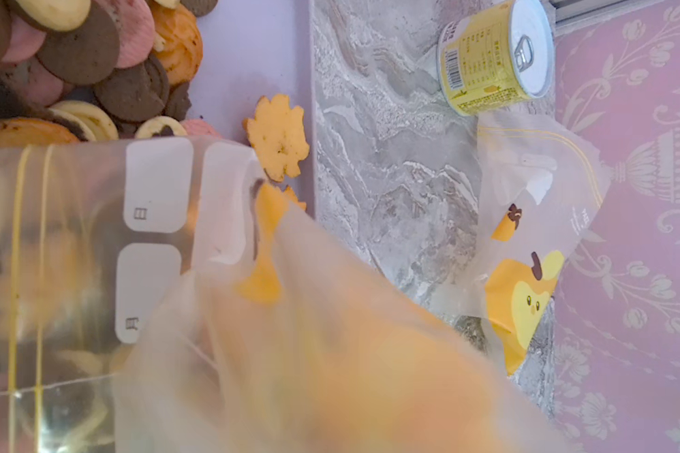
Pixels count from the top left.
<question>Do you know how wide the yellow can is?
(a) 6.2 inches
(b) 3.7 inches</question>
<answer>b</answer>
<question>What's the range from the camera to the yellow can?
(a) 8.1 inches
(b) 22.3 inches
(c) 13.4 inches</question>
<answer>c</answer>
<question>What's the camera's distance to the bag at (544, 170)?
(a) 24.3 inches
(b) 9.0 inches
(c) 14.8 inches</question>
<answer>c</answer>
